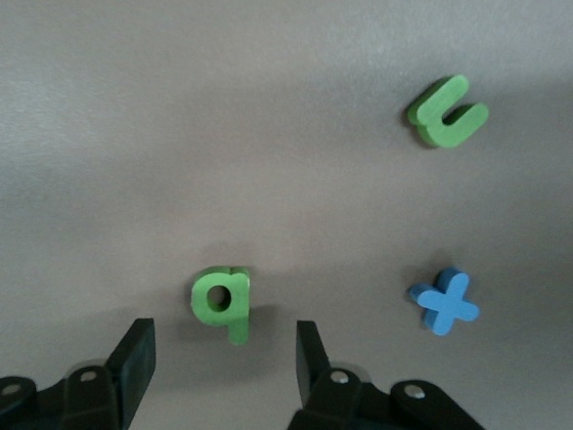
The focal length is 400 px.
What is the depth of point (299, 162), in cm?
16.1
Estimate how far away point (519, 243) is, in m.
0.176
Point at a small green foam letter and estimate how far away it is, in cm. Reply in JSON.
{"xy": [230, 311], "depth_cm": 16.6}
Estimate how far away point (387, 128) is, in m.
0.161
